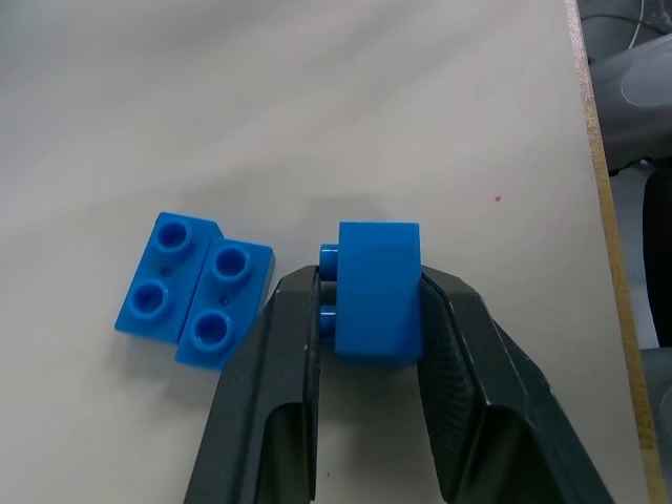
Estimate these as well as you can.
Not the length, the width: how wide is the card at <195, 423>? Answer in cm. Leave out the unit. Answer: Not in view
